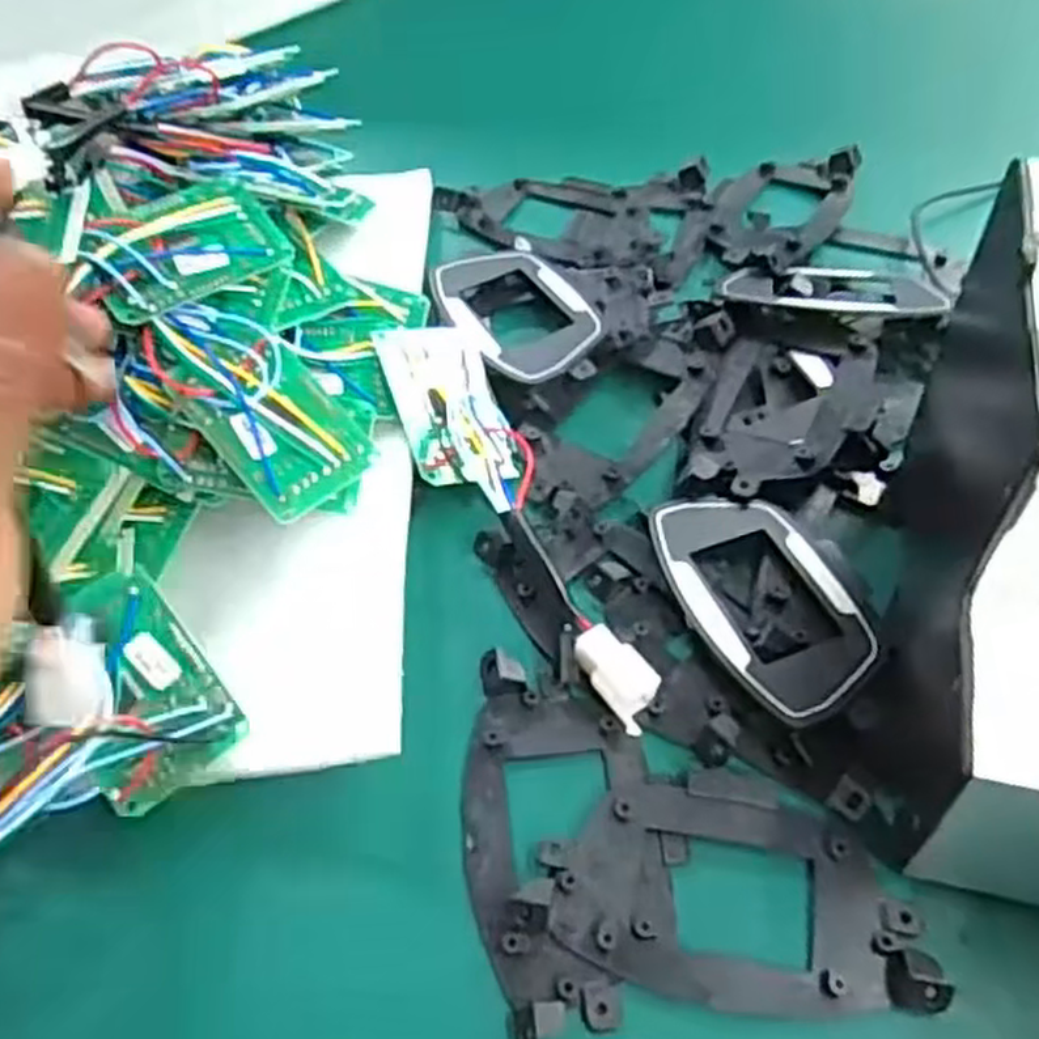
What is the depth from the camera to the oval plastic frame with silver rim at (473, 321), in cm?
47.2
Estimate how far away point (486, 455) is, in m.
0.38
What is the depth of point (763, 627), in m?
0.37
